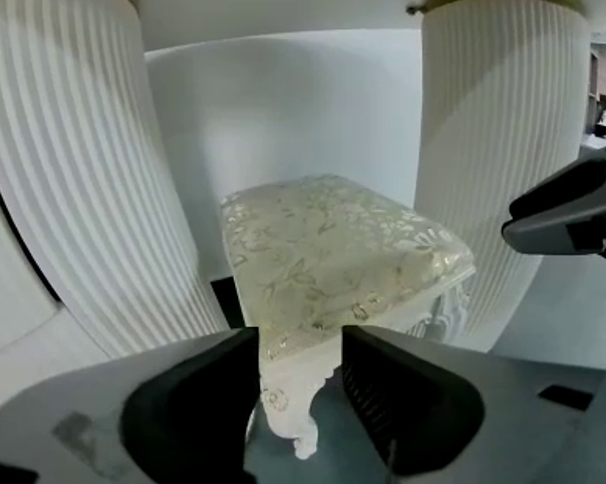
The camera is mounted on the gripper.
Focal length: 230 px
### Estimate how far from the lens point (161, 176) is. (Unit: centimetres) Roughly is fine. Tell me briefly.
It's 24 cm away.

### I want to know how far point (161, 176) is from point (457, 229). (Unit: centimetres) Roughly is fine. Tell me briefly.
Looks like 42 cm.

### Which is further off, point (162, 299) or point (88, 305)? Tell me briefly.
Farther: point (162, 299)

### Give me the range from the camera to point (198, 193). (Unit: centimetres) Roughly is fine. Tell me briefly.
57 cm from the camera.

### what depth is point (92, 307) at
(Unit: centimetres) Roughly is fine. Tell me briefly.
Estimated at 15 cm.

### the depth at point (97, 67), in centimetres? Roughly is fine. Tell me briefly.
I'd estimate 11 cm.

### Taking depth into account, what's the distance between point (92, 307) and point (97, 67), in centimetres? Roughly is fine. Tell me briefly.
Somewhere around 19 cm.

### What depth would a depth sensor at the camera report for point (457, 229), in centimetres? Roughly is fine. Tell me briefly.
Depth: 34 cm.

